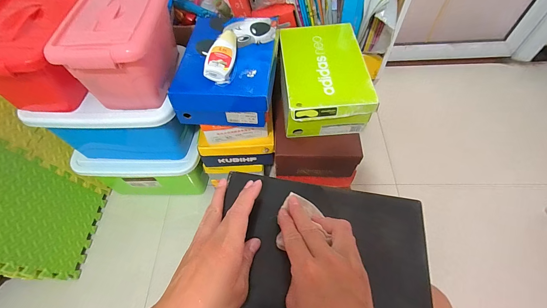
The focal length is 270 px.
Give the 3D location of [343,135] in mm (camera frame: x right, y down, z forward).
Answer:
(172, -47, 693)

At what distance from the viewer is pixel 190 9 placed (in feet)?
2.717

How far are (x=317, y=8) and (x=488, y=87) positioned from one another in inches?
39.32

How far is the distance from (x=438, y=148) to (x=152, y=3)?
1143 mm

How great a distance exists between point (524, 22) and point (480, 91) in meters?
0.308

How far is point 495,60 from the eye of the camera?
1.345 meters

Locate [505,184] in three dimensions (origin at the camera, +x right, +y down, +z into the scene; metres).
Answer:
(0.808, 0.106, 1.005)

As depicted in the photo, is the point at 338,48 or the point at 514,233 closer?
the point at 338,48

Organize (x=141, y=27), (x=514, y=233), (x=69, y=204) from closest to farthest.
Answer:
1. (x=141, y=27)
2. (x=69, y=204)
3. (x=514, y=233)

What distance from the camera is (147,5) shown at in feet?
1.768

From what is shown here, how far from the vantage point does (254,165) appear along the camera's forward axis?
0.800 metres

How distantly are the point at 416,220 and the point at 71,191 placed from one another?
3.248 ft

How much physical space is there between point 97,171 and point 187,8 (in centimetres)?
56.9

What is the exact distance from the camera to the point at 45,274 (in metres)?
0.772

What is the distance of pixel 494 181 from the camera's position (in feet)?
3.341

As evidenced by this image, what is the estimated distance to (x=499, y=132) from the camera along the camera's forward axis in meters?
1.230

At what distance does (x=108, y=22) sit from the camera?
0.518 m

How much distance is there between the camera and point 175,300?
23.7 centimetres

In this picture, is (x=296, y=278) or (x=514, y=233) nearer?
(x=296, y=278)

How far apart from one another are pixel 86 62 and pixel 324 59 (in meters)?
0.511

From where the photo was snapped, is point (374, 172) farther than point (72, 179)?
Yes

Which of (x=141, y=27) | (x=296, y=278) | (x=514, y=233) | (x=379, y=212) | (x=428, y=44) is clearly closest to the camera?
(x=296, y=278)

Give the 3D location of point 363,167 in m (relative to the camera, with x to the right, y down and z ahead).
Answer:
(0.338, 0.050, 1.051)
